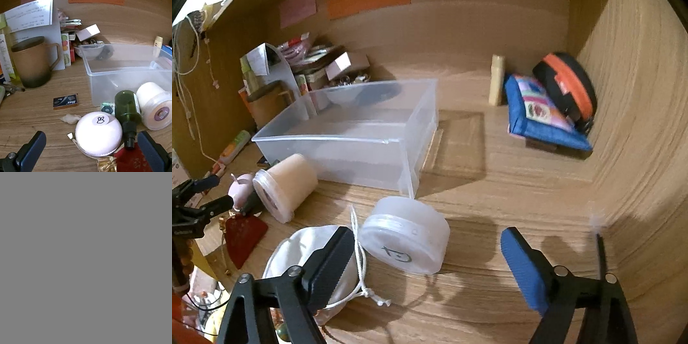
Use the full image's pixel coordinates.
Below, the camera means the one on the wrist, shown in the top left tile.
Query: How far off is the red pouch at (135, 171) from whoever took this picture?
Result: about 4.1 inches
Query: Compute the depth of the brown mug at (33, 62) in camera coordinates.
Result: about 8.2 inches
